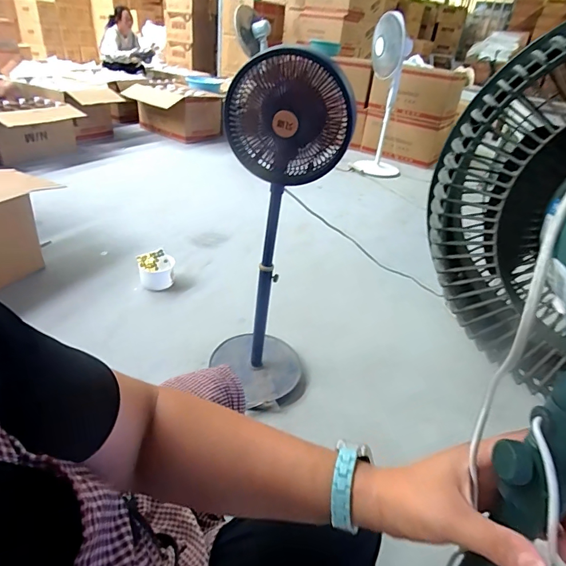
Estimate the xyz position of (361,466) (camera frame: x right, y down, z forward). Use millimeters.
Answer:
(64, 151, 338)

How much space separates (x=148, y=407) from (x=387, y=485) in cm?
21.9

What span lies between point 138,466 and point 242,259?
1.643 m

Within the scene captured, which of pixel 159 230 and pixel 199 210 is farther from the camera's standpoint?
pixel 199 210

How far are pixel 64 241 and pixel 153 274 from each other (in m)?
0.392

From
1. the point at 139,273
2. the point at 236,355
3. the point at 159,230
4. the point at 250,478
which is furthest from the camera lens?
the point at 159,230

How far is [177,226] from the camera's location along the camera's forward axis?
2.194 metres

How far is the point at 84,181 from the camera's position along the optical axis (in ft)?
6.788

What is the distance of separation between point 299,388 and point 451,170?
1.278m

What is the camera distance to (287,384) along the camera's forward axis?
143.5 cm

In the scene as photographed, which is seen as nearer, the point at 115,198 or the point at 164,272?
the point at 164,272

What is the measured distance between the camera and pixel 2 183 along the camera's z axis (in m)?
1.212

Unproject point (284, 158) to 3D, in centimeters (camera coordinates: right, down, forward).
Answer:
(0.1, -29.1, 89.4)

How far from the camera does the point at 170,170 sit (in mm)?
2753

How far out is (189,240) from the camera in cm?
213.8

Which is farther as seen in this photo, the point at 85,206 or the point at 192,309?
the point at 85,206

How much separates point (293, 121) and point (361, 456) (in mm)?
612

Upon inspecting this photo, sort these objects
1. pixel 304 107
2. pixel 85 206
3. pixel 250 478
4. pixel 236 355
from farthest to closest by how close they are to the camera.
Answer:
1. pixel 85 206
2. pixel 236 355
3. pixel 304 107
4. pixel 250 478

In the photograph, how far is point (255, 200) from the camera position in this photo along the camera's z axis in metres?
2.867

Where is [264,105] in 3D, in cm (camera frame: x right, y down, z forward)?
(-4.1, -37.0, 79.2)

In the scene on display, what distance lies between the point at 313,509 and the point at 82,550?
0.179 meters

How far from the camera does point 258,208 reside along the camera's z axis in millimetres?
2766

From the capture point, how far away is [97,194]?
2.037 metres
